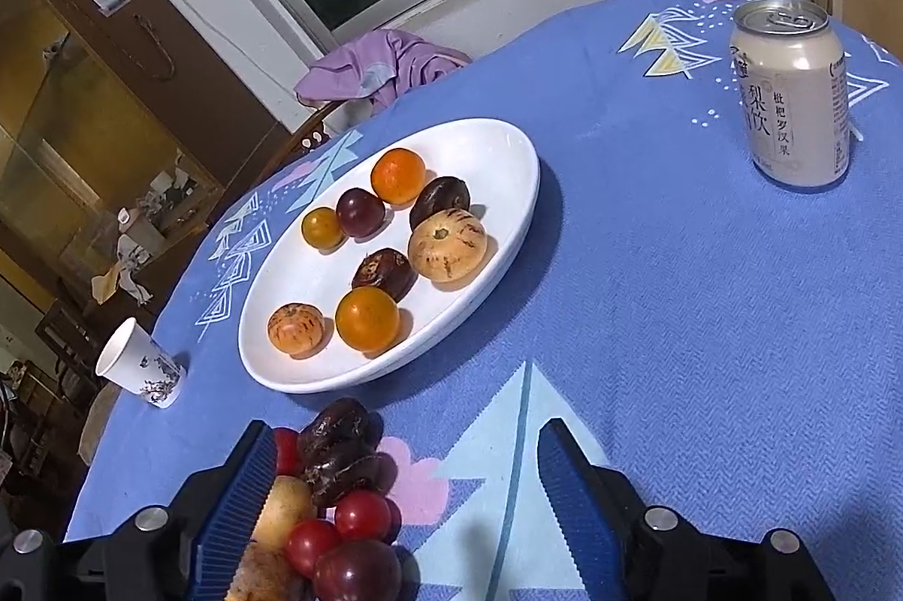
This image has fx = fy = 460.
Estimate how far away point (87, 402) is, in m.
1.88
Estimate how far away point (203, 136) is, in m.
1.20
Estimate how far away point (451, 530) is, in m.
0.19
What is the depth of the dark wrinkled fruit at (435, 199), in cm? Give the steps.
Physical span ≈ 3.8 cm
Edge pixels: (412, 208), (467, 187)
Span in the image = √((467 − 412)² + (208 − 187)²) = 59 px
Depth = focal length × physical span ÷ span in the image = 460 × 3.8 ÷ 59 = 29.6 cm
